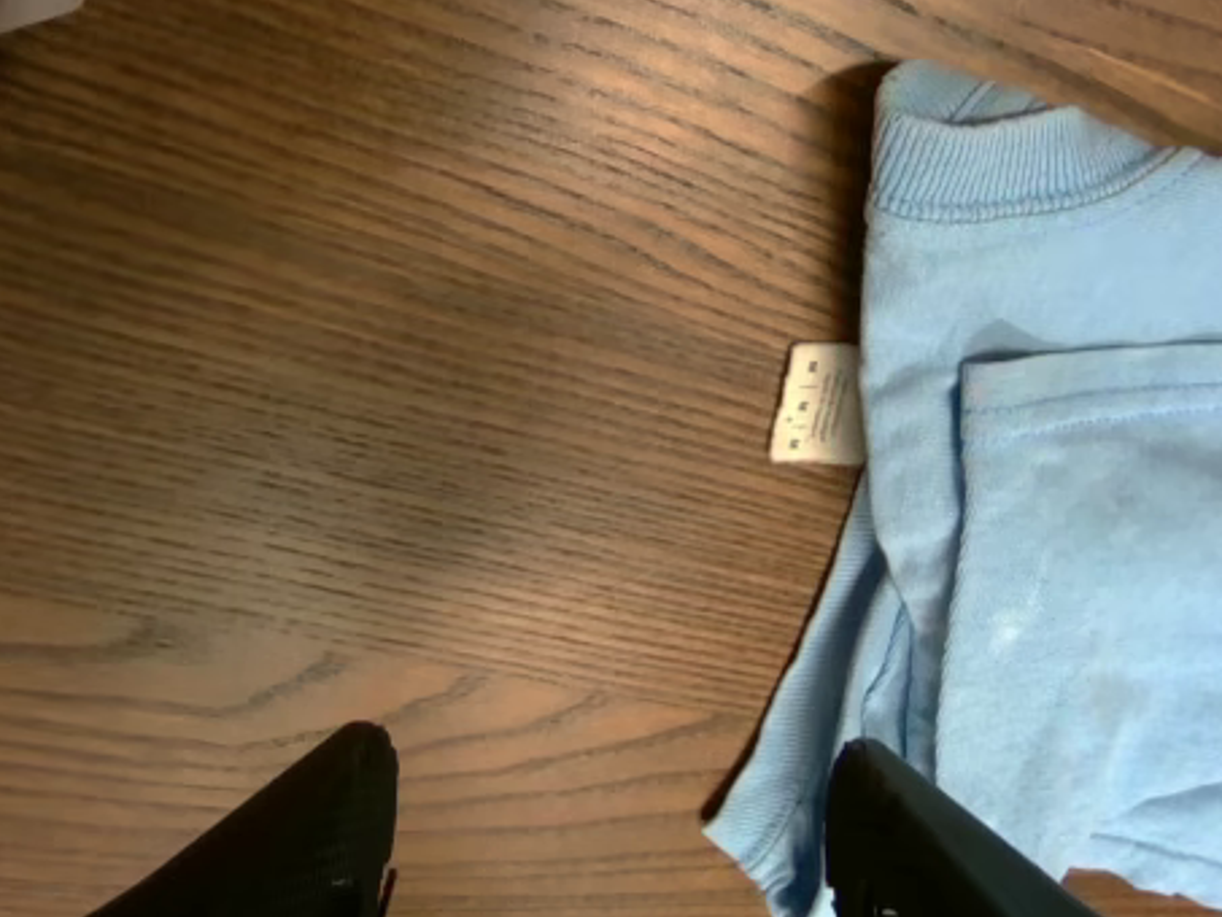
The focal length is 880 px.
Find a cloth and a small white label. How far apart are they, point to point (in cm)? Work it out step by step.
Cloth: pixel (1145, 624), depth: about 19.7 cm
Small white label: pixel (816, 435), depth: about 18.8 cm
Gap across the image: about 8.8 cm
Depth gap = 19.7 - 18.8 = 0.9 cm
Distance = sqrt(gap across the image^2 + depth gap^2) = sqrt(8.8^2 + 0.9^2) = 8.8 cm
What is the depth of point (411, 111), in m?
0.151
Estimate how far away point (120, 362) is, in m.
0.161
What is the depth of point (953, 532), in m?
0.178
